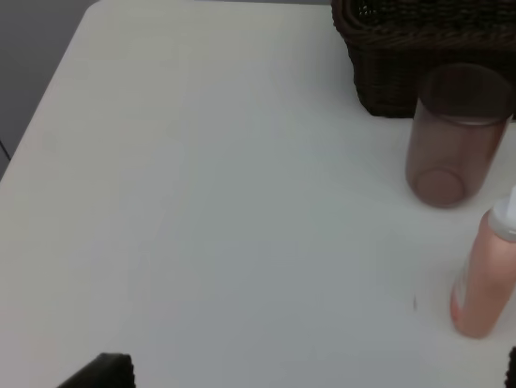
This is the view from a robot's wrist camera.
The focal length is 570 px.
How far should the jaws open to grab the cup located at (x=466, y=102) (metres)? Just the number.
0.065
